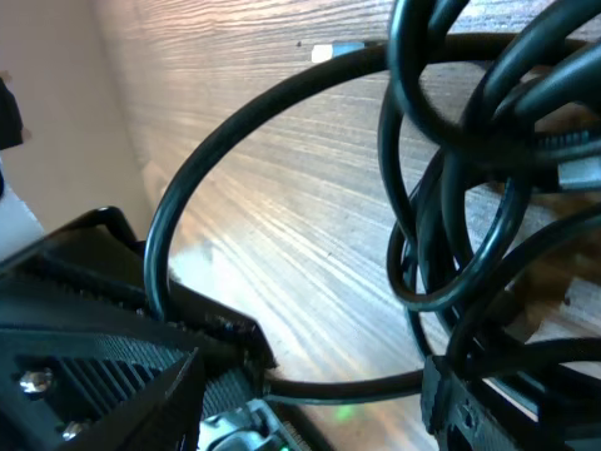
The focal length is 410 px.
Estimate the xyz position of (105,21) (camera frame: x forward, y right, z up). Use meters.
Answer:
(0.590, -0.278, 0.292)

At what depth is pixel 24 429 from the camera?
0.119 meters

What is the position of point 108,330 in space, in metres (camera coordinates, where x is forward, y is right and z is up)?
(0.099, -0.046, -0.025)

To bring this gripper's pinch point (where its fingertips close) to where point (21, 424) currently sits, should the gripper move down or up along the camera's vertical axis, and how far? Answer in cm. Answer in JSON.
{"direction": "down", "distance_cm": 2.2}

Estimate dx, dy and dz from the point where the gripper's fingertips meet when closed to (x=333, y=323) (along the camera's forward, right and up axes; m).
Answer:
(0.194, 0.019, -0.035)

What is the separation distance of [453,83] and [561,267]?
74mm

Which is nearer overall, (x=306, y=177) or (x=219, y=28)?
(x=306, y=177)

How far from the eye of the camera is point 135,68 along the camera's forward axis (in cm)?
52.7

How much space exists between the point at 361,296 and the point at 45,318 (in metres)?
0.175

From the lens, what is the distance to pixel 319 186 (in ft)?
0.802

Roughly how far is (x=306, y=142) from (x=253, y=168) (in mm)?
86

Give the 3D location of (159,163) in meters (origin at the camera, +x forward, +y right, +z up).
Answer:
(0.586, -0.199, 0.088)

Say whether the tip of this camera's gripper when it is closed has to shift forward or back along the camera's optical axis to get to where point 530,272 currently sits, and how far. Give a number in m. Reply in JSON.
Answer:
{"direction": "forward", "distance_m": 0.047}

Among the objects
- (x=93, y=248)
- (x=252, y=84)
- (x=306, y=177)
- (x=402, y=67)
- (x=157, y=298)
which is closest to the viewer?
(x=402, y=67)

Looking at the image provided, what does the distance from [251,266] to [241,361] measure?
0.305 metres

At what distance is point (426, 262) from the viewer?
0.418 ft

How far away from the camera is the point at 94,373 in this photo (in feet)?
0.357

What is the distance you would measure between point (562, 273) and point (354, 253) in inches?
4.67

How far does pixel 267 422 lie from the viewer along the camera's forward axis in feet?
1.383

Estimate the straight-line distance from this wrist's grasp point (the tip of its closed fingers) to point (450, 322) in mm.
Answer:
53

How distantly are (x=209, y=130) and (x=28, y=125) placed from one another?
42.3 centimetres

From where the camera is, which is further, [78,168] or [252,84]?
[78,168]

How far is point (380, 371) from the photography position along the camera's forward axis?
0.840 feet

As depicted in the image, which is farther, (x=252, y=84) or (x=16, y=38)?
(x=16, y=38)

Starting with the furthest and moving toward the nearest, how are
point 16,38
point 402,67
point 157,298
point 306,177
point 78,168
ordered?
point 78,168, point 16,38, point 306,177, point 157,298, point 402,67

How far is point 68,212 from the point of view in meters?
0.689

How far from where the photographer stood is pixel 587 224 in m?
0.109
